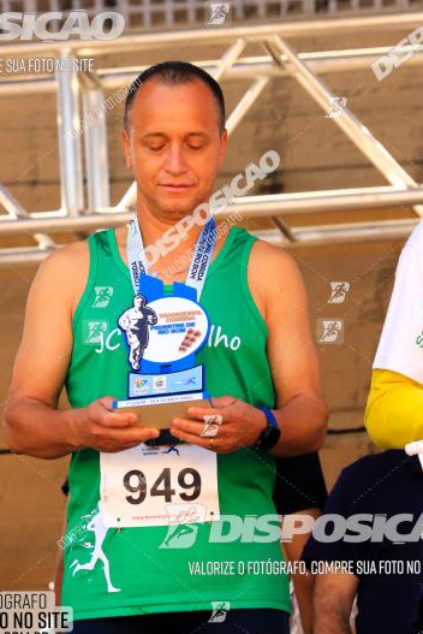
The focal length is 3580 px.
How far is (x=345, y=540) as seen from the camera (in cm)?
779

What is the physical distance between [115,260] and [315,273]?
23.8 ft

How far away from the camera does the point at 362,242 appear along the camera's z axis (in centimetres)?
1298

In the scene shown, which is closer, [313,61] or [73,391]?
[73,391]

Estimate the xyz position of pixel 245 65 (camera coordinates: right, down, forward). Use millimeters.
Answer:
(119, -876, 12502)

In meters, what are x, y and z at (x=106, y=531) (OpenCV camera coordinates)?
(-0.18, 0.36, 6.04)

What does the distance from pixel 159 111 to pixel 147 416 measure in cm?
83

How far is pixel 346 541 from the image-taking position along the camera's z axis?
7780 millimetres

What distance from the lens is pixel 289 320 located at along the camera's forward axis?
6.43 m

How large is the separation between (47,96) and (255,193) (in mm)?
939

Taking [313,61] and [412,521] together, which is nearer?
[412,521]

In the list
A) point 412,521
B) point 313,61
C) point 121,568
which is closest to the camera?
point 121,568

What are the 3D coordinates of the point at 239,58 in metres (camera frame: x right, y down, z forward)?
(0.11, -0.98, 13.64)

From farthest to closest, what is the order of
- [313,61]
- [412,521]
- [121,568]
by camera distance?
[313,61]
[412,521]
[121,568]

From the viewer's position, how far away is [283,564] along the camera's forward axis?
6138 millimetres

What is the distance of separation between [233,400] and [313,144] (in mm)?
8126

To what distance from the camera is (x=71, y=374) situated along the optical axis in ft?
21.1

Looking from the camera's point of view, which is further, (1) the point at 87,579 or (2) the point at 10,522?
(2) the point at 10,522

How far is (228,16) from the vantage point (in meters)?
14.1

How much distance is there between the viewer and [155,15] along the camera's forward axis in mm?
14166

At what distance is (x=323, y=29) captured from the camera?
39.8 ft

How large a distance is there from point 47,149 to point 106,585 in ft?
27.6

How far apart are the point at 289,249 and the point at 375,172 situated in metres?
0.95
